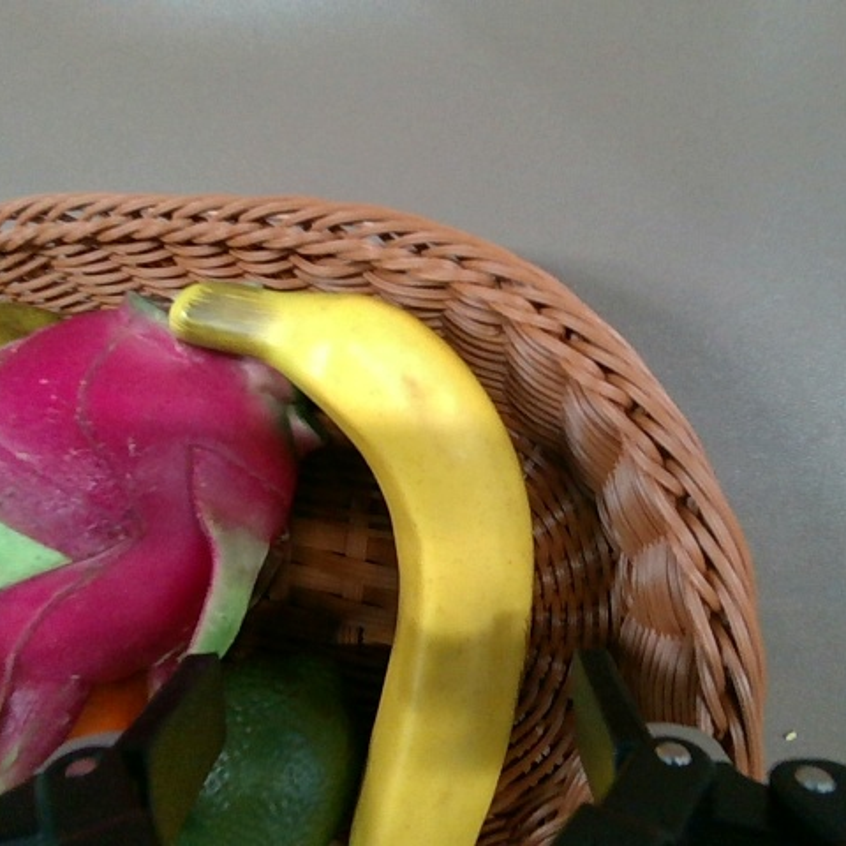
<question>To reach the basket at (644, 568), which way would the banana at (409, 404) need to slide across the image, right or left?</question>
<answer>Right</answer>
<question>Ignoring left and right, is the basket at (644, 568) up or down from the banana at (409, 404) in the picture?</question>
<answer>Down</answer>
